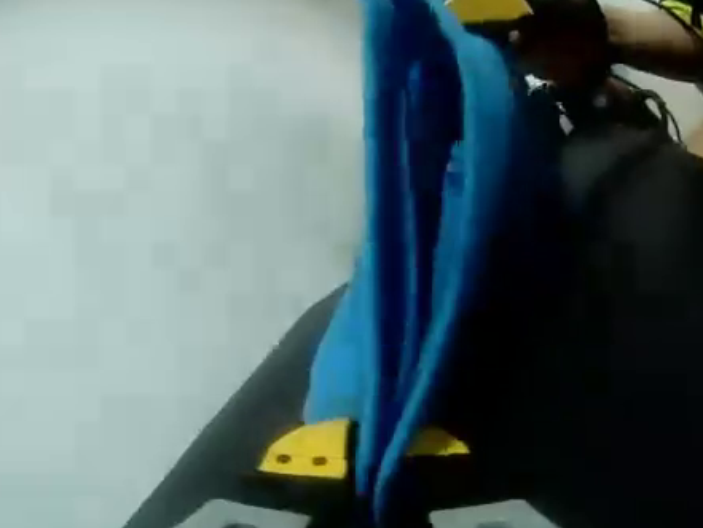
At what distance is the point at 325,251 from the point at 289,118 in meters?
0.491

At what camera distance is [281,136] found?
3.219 ft

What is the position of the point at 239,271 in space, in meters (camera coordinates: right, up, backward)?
(-0.237, -0.016, -0.689)

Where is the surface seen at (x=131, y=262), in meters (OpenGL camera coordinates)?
(-0.399, 0.004, -0.517)

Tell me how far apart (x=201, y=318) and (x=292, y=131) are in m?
0.701

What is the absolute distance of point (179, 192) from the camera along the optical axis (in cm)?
65.2

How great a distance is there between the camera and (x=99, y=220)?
49.4cm

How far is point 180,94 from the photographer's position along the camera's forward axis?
0.752 m

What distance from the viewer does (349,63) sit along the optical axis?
163.4cm

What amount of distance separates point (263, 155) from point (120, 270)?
52.9cm

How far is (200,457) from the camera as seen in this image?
363mm

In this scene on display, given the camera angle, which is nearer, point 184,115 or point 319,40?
point 184,115

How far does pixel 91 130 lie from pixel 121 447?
2.058 ft

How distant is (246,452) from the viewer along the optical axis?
29.6 cm

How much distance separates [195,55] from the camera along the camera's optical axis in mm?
848

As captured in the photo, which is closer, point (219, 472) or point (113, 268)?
point (219, 472)

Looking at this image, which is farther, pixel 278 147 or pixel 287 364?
pixel 278 147

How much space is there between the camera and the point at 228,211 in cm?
73.2

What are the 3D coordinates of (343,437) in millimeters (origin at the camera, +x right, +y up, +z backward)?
(-3, -50, -89)

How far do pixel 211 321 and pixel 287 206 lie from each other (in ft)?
1.306

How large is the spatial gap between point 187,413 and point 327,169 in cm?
84.2

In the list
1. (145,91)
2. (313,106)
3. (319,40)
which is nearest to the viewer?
(145,91)

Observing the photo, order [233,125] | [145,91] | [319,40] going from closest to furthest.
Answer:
[145,91], [233,125], [319,40]
